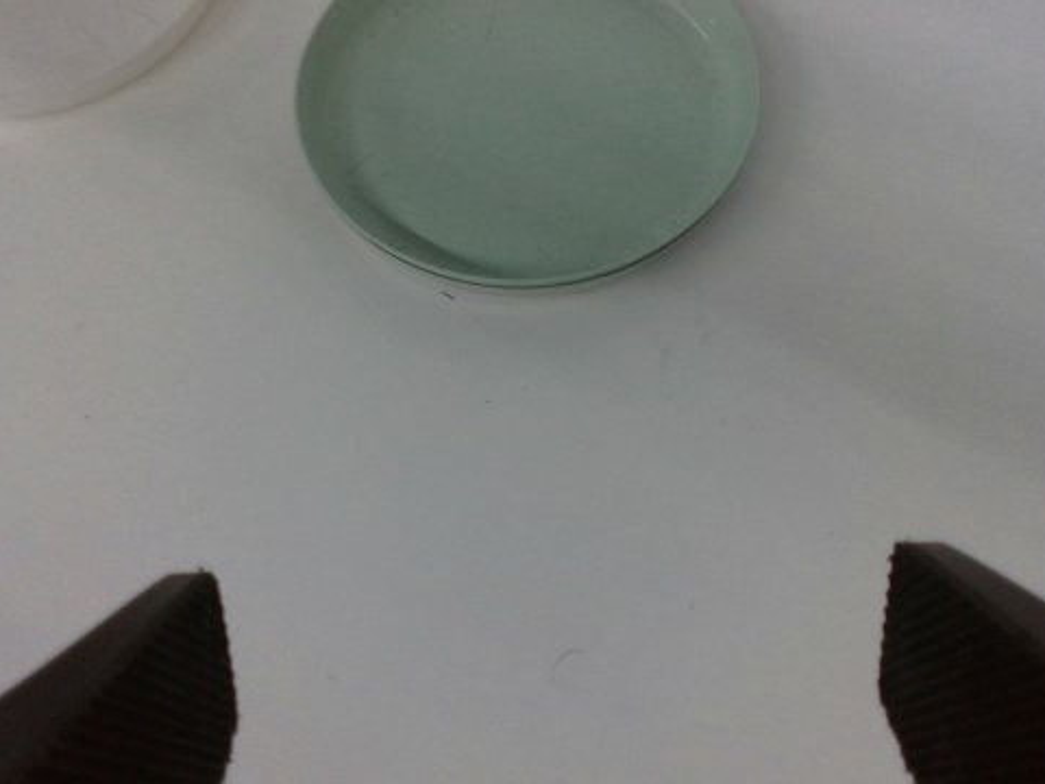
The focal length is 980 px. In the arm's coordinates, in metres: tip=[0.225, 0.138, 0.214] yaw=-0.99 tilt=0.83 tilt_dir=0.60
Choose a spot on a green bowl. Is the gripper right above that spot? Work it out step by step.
Green bowl: pixel (532, 120)
Spot straight below the gripper: below the picture
Error right in the picture: about -0.006 m
Error up in the picture: about 0.267 m
Picture right, in the arm's axes = (cos(yaw), sin(yaw)) = (cos(-0.99), sin(-0.99)) = (0.549, -0.836)
Picture up, in the arm's axes = (-sin(yaw), cos(yaw)) = (0.836, 0.549)
Move = error right * picture right + error up * picture up = -0.006 * (0.549, -0.836) + 0.267 * (0.836, 0.549) = (0.220, 0.152) m
Goal = tip + move = (0.225, 0.138) + (0.220, 0.152) = (0.445, 0.290) m
Length of the move = sqrt(0.220^2 + 0.152^2) = 0.267 m
Lined up (within 0.02 m)? 0.267 >= 0.02, so no
